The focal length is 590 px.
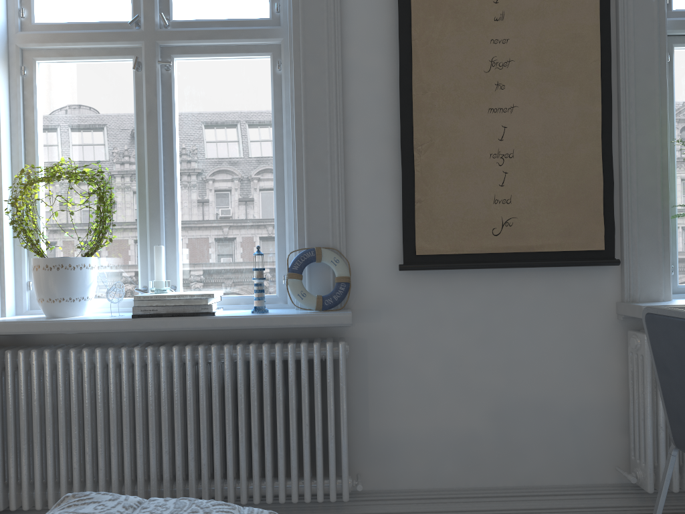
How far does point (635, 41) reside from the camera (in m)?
2.13

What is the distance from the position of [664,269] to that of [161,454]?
1.91 metres

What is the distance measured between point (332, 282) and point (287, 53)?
87 cm

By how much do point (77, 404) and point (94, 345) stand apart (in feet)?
0.68

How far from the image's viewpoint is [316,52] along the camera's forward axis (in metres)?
2.12

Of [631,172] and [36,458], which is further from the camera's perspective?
[631,172]

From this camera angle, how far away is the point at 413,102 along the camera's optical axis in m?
2.11

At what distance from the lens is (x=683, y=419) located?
1394 mm

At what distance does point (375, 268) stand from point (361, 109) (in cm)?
58

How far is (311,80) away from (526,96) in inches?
30.3

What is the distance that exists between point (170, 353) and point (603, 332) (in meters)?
1.55

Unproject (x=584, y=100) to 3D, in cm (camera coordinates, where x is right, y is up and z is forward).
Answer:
(86, 60, 211)

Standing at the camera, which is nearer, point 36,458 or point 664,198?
point 36,458

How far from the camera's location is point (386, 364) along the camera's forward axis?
2155mm

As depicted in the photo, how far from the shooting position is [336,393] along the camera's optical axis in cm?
215

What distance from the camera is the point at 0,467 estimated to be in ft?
6.56

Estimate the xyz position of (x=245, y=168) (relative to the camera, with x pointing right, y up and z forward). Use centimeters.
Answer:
(-37, 38, 227)

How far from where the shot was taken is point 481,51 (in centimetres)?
210

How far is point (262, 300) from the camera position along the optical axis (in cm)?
205

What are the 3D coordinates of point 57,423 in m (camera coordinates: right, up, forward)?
(-0.98, -0.53, 2.04)
